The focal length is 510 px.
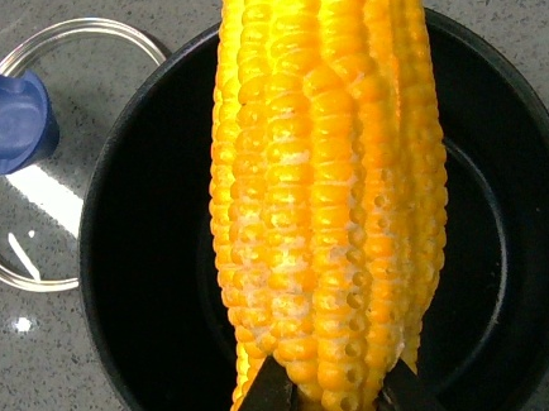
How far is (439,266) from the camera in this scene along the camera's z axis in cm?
9.6

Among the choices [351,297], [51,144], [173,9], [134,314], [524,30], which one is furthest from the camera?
[173,9]

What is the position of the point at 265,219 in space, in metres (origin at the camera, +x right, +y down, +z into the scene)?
(-0.002, 0.002, 0.088)

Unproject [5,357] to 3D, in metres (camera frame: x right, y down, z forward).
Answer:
(-0.158, 0.089, 0.289)

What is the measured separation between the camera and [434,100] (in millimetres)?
100

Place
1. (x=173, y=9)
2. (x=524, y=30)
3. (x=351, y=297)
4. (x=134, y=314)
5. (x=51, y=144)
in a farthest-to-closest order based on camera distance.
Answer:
(x=173, y=9) > (x=51, y=144) > (x=524, y=30) > (x=134, y=314) > (x=351, y=297)

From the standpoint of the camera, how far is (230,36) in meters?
0.102

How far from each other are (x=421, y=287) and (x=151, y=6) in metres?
0.269

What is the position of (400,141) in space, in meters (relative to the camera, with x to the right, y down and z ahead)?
(0.022, -0.011, 0.090)

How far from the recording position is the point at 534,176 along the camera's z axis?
0.530 ft

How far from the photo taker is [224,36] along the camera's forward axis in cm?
10.4

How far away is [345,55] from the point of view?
0.089 metres

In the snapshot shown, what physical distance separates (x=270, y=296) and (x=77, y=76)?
0.273 m

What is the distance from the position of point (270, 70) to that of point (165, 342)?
140 mm

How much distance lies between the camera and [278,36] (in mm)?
93

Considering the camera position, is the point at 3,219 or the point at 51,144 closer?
the point at 51,144

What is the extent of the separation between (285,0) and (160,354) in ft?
0.473

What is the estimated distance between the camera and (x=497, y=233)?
206 mm

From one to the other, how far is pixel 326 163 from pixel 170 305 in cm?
14.8

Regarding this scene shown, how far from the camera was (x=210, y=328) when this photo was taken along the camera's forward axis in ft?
0.752

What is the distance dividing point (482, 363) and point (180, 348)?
0.120 metres

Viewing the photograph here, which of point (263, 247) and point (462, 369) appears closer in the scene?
point (263, 247)

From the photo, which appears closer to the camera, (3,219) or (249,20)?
(249,20)
